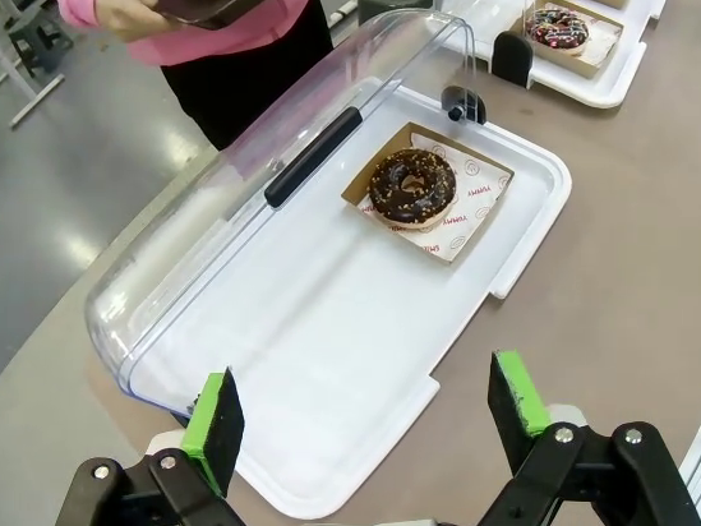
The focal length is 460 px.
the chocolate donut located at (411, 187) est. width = 4 inches.
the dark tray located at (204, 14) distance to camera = 16 inches.
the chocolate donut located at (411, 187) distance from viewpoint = 19 inches.
